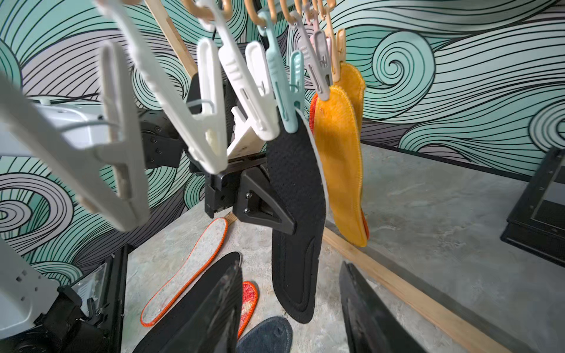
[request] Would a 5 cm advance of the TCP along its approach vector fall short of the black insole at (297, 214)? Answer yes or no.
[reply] yes
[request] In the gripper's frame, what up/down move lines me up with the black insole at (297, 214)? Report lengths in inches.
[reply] It's 1.2 in down.
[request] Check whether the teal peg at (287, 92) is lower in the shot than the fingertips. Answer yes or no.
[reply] No.
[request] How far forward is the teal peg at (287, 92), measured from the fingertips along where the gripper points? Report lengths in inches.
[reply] Around 3.7 in forward.
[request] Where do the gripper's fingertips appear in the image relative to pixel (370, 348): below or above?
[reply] The gripper's fingertips appear above pixel (370, 348) in the image.
